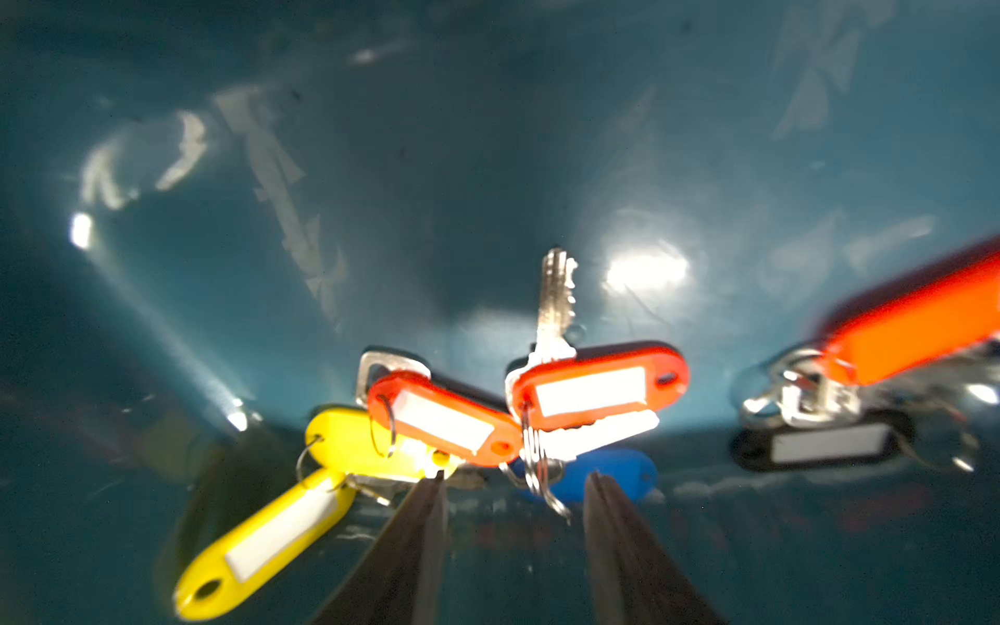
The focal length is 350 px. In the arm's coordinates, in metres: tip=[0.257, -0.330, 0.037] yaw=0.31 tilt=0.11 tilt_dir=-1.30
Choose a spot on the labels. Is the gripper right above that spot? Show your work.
Labels: pixel (589, 389)
Where the gripper would land: (505, 427)
Offset right in the image ≈ 0.026 m
Offset up in the image ≈ 0.015 m
Image right, in the arm's axes = (cos(yaw), sin(yaw)) = (cos(0.31), sin(0.31)) = (0.952, 0.305)
Image up, in the arm's axes = (-sin(yaw), cos(yaw)) = (-0.305, 0.952)
Move = offset right * image right + offset up * image up = 0.026 * (0.952, 0.305) + 0.015 * (-0.305, 0.952) = (0.020, 0.022) m
Target = tip + move = (0.257, -0.330) + (0.020, 0.022) = (0.277, -0.308) m
Length of the move = sqrt(0.020^2 + 0.022^2) = 0.030 m
Lined up (within 0.02 m)? 0.030 >= 0.02, so no
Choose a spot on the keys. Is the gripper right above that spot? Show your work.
Keys: pixel (558, 302)
Where the gripper would land: (505, 427)
Offset right in the image ≈ 0.015 m
Offset up in the image ≈ 0.043 m
Image right, in the arm's axes = (cos(yaw), sin(yaw)) = (cos(0.31), sin(0.31)) = (0.952, 0.305)
Image up, in the arm's axes = (-sin(yaw), cos(yaw)) = (-0.305, 0.952)
Move = offset right * image right + offset up * image up = 0.015 * (0.952, 0.305) + 0.043 * (-0.305, 0.952) = (0.001, 0.046) m
Target = tip + move = (0.257, -0.330) + (0.001, 0.046) = (0.258, -0.284) m
Length of the move = sqrt(0.001^2 + 0.046^2) = 0.046 m
Lined up (within 0.02 m)? 0.046 >= 0.02, so no
